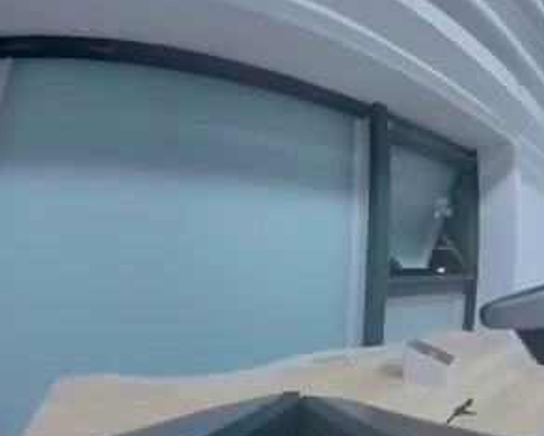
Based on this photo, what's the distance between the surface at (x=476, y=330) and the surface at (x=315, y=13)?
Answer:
204.0 centimeters
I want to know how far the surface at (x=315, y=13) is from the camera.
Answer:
92.4 centimeters
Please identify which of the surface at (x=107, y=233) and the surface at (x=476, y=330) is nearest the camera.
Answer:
the surface at (x=107, y=233)
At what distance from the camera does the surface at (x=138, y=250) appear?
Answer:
96.7 centimeters
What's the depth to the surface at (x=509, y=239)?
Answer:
142.7 centimeters
